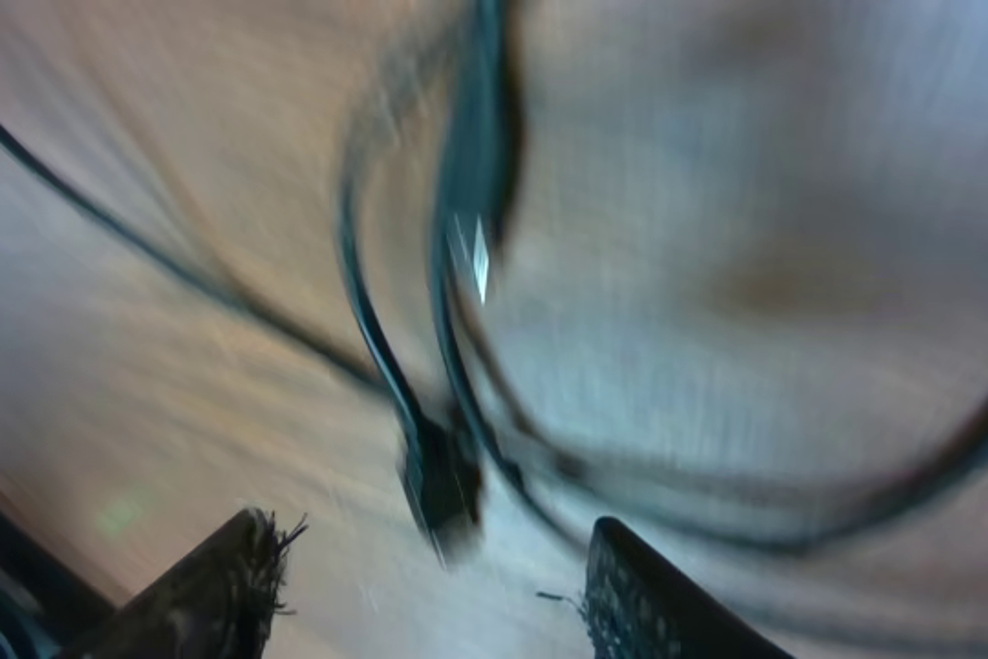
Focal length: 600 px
- find the forward offset of the small connector at column 440, row 473 from the fingertips along the gripper's axis
A: 63 mm
B: 135 mm
- A: 63 mm
